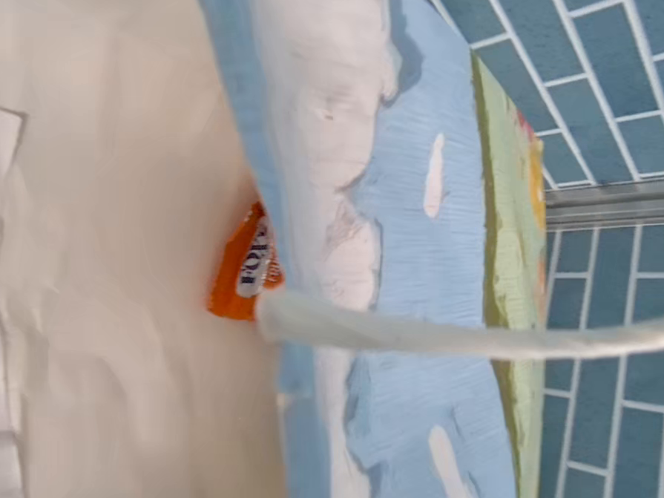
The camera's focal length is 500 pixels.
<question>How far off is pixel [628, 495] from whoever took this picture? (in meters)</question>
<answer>I'd say 0.463 meters.</answer>
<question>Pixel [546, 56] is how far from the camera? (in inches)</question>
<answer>Maybe 16.4 inches.</answer>
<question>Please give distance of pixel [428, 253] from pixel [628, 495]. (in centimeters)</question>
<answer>Roughly 42.9 centimeters in a straight line.</answer>
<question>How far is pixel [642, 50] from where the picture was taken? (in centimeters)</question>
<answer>The depth is 38.4 centimeters.</answer>
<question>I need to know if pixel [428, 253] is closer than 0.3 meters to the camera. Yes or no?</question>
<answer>Yes.</answer>
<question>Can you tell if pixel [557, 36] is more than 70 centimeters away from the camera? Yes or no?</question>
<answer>No.</answer>
